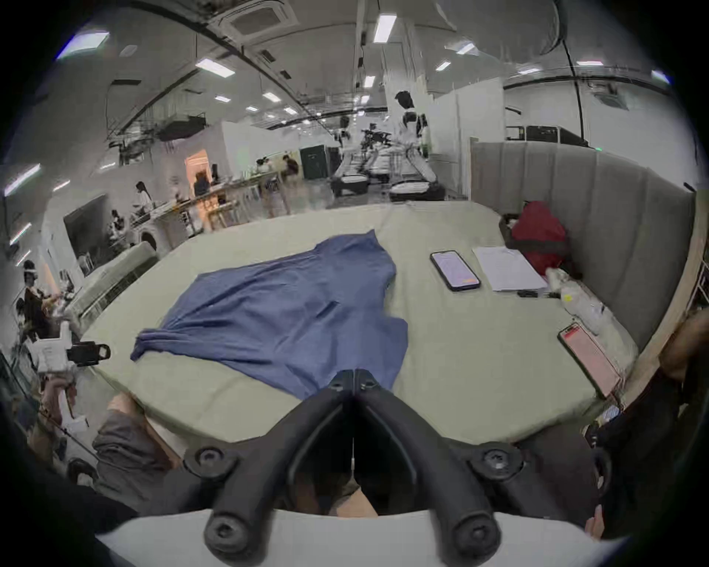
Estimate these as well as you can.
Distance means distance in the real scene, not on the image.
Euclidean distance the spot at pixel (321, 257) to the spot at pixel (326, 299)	0.199 m.
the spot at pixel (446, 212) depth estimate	0.862 m.
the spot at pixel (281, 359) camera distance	0.309 m.
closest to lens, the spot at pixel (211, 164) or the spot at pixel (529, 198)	The spot at pixel (529, 198).
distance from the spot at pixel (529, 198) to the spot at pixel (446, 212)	0.388 m.
